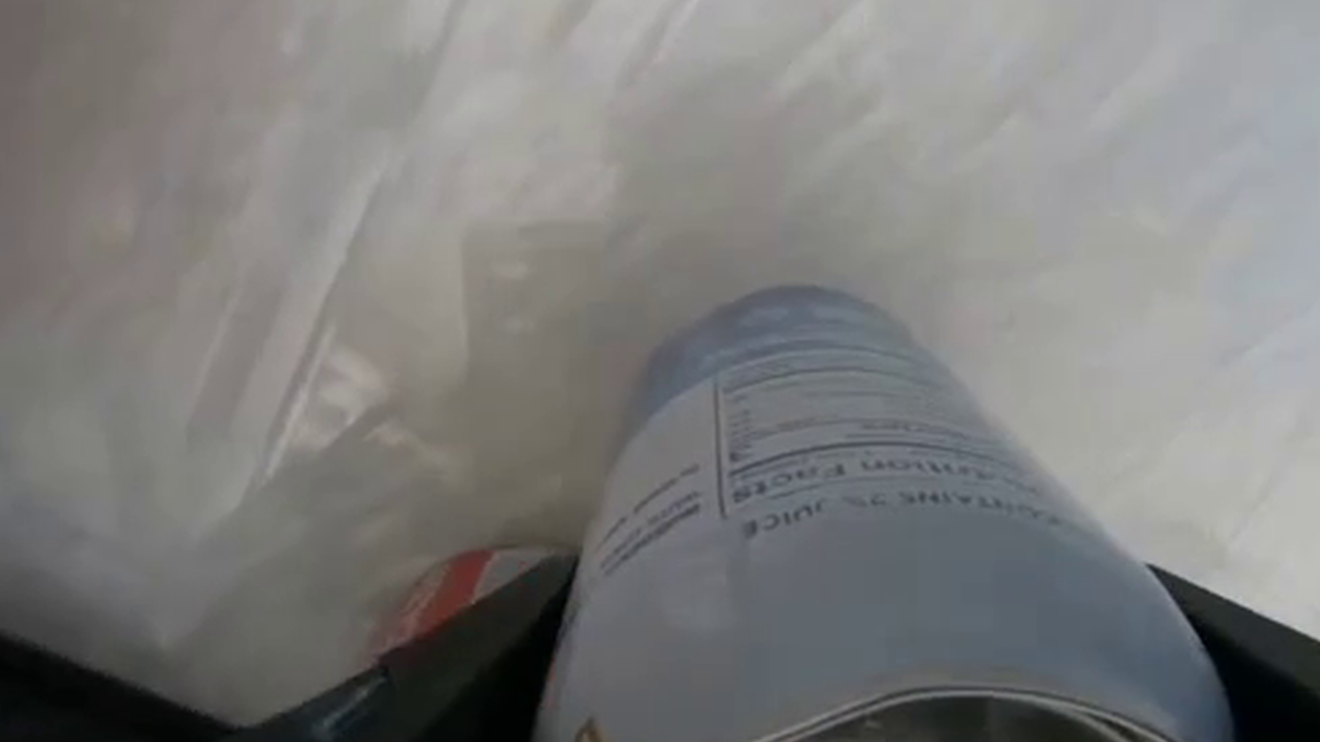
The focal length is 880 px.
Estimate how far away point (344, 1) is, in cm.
15.0
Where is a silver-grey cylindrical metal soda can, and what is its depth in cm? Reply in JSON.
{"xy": [959, 735], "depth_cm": 6.6}
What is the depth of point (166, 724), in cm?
18.8
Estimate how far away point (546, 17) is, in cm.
15.4
